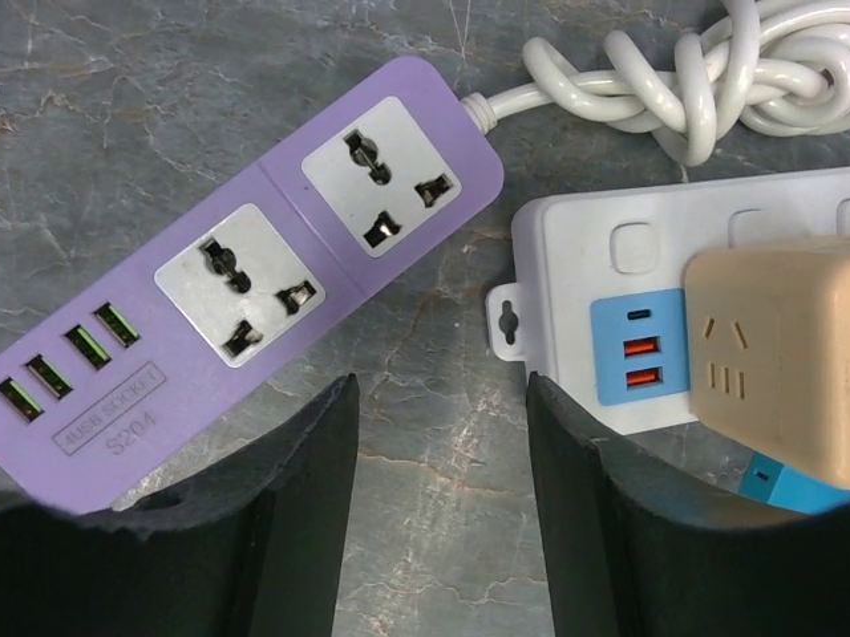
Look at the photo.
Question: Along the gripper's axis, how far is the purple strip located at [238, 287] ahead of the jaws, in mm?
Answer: Around 26 millimetres forward.

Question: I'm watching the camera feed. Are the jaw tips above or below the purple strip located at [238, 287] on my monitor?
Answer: In the camera image, the jaw tips are below the purple strip located at [238, 287].

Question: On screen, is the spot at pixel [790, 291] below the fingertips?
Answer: No.

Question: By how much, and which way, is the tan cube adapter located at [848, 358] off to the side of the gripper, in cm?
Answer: Approximately 9.1 centimetres to the right.

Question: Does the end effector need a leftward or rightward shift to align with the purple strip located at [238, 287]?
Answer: Going by the photo, left.

